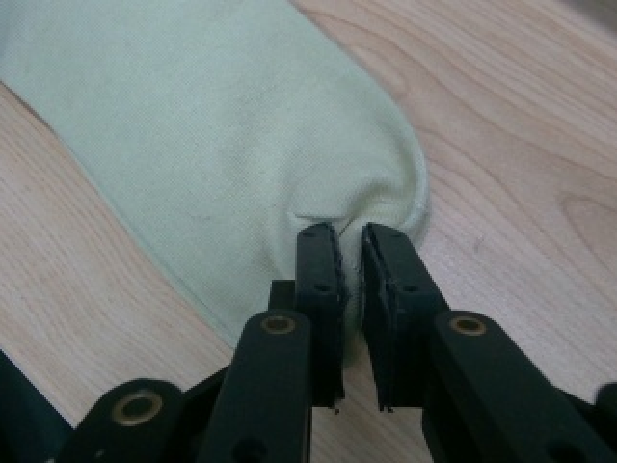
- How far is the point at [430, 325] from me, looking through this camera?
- 0.07 meters
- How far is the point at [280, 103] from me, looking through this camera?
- 0.11 meters
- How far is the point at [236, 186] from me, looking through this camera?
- 0.10 meters
